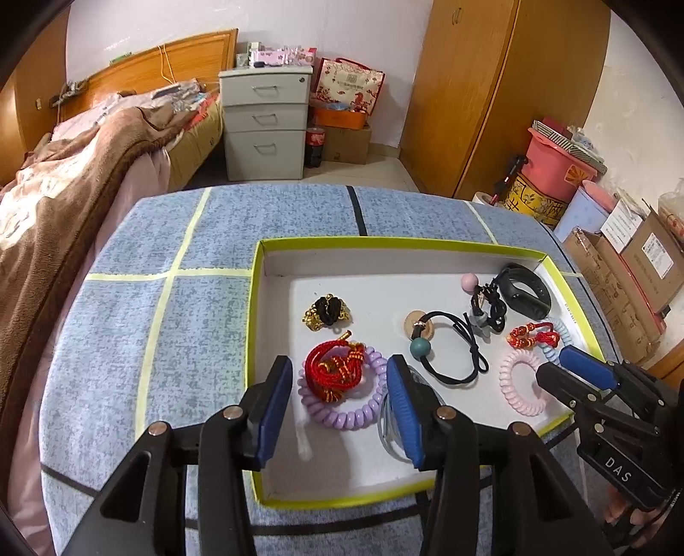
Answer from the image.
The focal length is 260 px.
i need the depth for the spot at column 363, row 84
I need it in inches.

42.0 inches

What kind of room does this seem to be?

It looks like a lived-in bedroom, with a bed along one side and belongings stacked by the walls.

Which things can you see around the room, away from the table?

There is a bed with a brown blanket, a grey chest of drawers, a wooden wardrobe, a pink bucket and some cardboard boxes.

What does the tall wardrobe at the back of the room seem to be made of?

The wardrobe seems to be made of brown wood.

